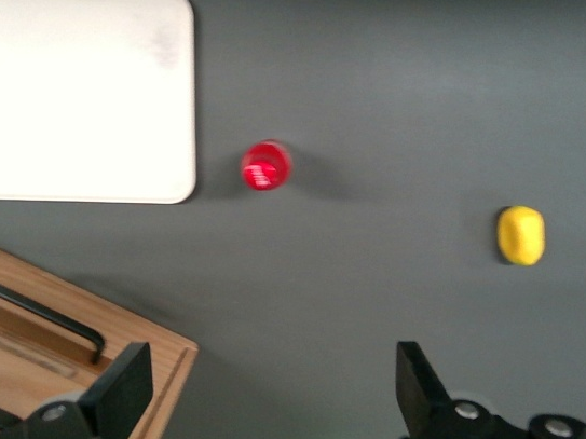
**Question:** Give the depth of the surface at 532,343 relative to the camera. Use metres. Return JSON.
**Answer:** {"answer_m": 0.617}

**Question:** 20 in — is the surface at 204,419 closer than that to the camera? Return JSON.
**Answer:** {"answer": false}

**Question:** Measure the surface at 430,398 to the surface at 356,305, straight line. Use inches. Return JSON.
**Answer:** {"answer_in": 19.7}

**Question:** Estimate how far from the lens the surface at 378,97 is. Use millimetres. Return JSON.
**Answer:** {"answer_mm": 533}

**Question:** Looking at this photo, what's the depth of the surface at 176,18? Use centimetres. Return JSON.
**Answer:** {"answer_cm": 50.6}

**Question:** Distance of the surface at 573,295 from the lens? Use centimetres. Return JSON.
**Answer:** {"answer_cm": 60.1}

